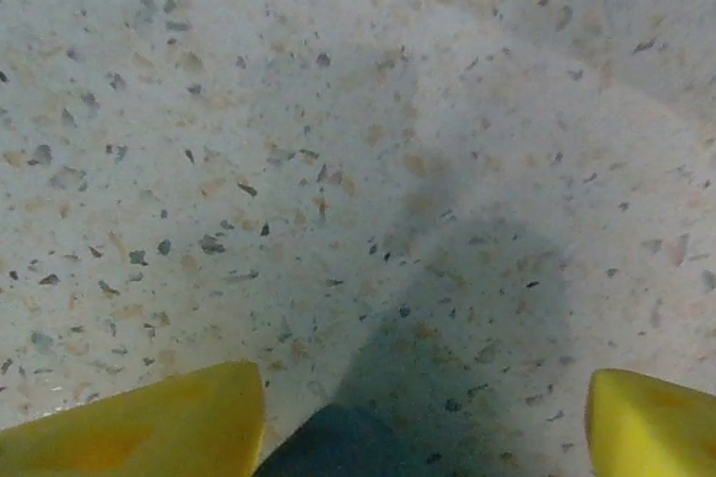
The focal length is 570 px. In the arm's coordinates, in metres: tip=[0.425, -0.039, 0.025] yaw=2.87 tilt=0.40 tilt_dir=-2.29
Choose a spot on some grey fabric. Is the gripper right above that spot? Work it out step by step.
Grey fabric: at (344, 473)
Where the gripper would land: (412, 367)
Offset right in the picture ≈ -0.014 m
Offset up in the picture ≈ -0.006 m
Picture right, in the arm's axes = (cos(yaw), sin(yaw)) = (cos(2.87), sin(2.87)) = (-0.963, 0.268)
Picture up, in the arm's axes = (-sin(yaw), cos(yaw)) = (-0.268, -0.963)
Move = offset right · picture right + offset up · picture up = -0.014 · (-0.963, 0.268) + (-0.006) · (-0.268, -0.963) = (0.015, 0.002) m
Target = tip + move = (0.425, -0.039) + (0.015, 0.002) = (0.440, -0.037) m
Distance to move = √(0.015² + 0.002²) = 0.015 m
Lined up (within 0.02 m)? 0.015 < 0.02, so yes
